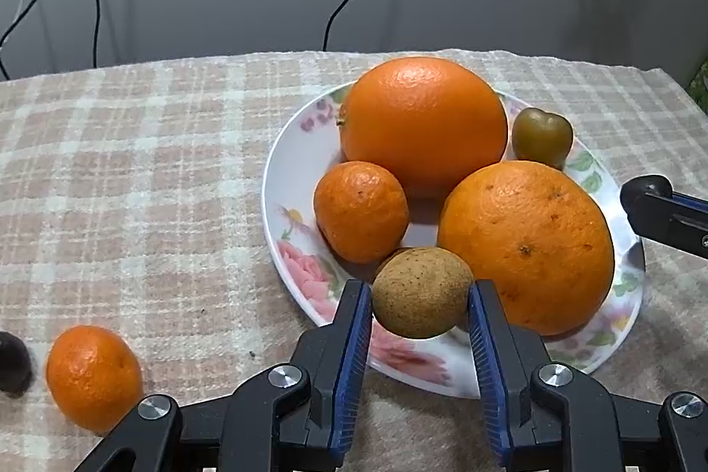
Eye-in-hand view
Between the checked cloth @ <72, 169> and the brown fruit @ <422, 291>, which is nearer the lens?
The brown fruit.

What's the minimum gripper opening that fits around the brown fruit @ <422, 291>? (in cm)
2.6 centimetres.

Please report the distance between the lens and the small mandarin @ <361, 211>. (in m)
0.154 metres.

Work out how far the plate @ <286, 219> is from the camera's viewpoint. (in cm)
16.2 centimetres.

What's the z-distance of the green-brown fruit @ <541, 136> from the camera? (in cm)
21.6 centimetres.

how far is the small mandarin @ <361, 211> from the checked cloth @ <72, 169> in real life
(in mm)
161 millimetres.

